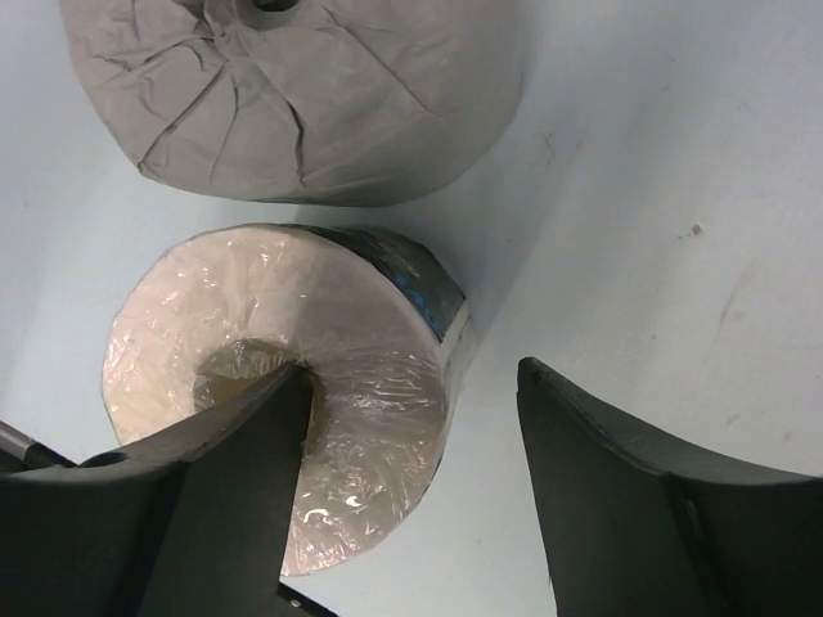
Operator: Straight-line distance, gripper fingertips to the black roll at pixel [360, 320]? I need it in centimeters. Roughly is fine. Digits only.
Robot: 3
